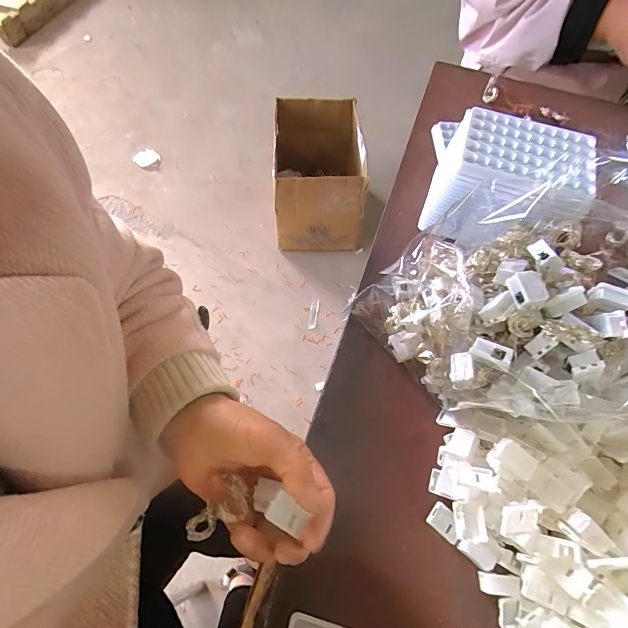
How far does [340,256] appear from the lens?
127.7 centimetres

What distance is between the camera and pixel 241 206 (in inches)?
53.92

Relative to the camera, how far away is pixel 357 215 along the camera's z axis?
112.4cm

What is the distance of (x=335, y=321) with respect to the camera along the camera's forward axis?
1166mm

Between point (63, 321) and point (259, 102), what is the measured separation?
162.9cm

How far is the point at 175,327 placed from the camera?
13.09 inches

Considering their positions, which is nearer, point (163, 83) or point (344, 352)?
point (344, 352)

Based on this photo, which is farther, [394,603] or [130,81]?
[130,81]

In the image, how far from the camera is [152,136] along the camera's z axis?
4.855 ft

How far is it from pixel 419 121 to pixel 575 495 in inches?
18.81

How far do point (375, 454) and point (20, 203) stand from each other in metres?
0.30

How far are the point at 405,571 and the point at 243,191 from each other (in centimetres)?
134.0

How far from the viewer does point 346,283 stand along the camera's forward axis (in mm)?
1230

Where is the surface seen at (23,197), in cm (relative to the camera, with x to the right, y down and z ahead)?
(-15.7, -6.3, 20.0)

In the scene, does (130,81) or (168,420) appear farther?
(130,81)

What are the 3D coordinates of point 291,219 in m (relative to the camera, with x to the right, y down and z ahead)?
(-0.069, -0.287, 1.127)

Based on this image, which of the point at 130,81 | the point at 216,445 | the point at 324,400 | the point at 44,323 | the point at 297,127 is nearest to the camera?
the point at 44,323

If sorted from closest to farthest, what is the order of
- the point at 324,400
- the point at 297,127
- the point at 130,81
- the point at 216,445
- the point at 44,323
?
the point at 44,323 < the point at 216,445 < the point at 324,400 < the point at 297,127 < the point at 130,81

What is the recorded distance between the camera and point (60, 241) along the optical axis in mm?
217

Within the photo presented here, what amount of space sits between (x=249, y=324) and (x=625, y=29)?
101.9cm

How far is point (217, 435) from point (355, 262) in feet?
3.51

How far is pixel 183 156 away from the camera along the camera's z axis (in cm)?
141.8

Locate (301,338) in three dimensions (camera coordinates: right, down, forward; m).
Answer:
(-0.039, 0.077, 1.139)
